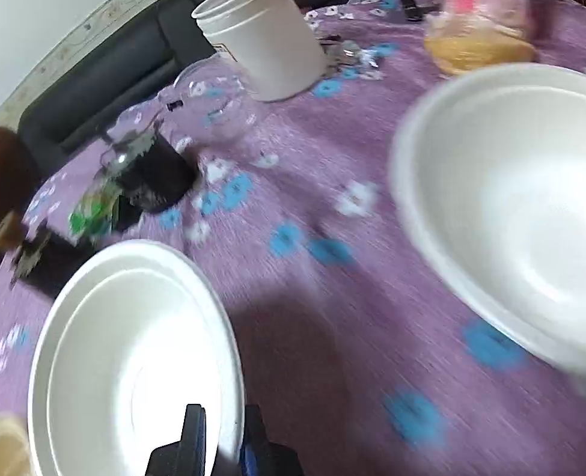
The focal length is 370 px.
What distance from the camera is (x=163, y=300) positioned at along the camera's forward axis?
159 mm

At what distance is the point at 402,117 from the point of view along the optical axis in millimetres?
241

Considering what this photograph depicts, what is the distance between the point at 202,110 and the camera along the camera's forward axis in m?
0.384

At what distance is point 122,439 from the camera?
15.0 centimetres

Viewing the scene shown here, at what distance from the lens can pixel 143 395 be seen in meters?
0.159

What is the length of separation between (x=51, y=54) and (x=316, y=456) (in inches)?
69.32

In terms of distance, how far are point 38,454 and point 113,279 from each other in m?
0.100

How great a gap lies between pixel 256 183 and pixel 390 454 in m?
0.186

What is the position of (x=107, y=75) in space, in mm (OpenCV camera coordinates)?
(-632, -643, 1159)

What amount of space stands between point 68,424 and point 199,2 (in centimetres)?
130.7

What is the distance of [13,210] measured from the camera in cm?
126.1

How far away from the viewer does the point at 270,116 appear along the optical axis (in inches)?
12.37

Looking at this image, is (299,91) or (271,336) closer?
(271,336)

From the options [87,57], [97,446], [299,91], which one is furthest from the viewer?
[87,57]

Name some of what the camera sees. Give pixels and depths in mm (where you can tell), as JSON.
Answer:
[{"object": "white bowl", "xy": [132, 372], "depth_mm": 166}, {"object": "glass", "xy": [216, 96]}, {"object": "white jar", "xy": [264, 36], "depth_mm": 277}]

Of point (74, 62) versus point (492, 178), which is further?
point (74, 62)

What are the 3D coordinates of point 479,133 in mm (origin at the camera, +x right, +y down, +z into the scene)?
(93, -55, 161)

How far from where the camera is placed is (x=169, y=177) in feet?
0.949
